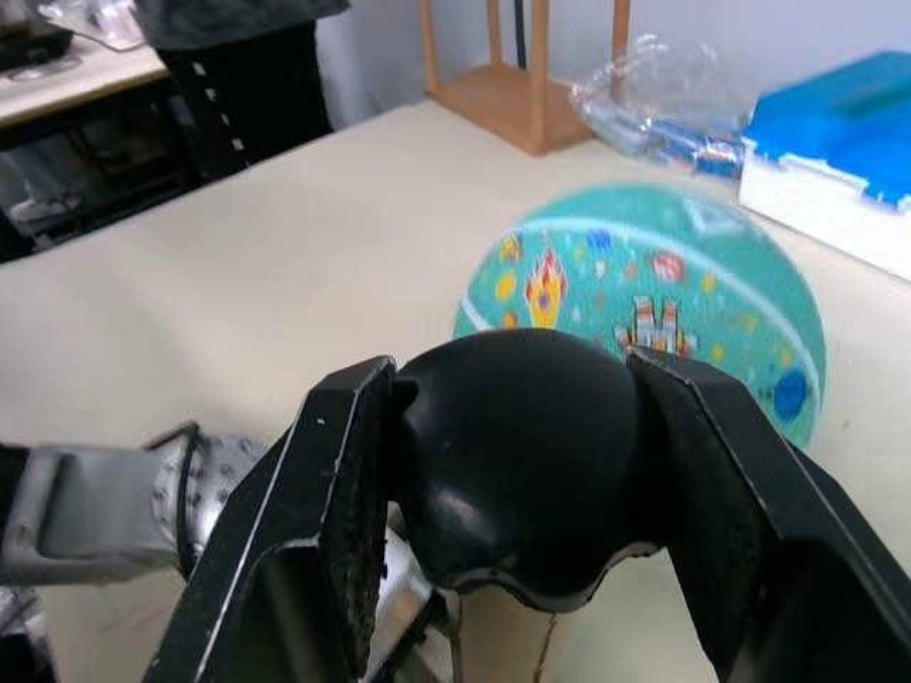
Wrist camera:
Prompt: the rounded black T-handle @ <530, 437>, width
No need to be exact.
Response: 4 cm

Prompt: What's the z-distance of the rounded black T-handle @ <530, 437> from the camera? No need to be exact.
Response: 8 cm

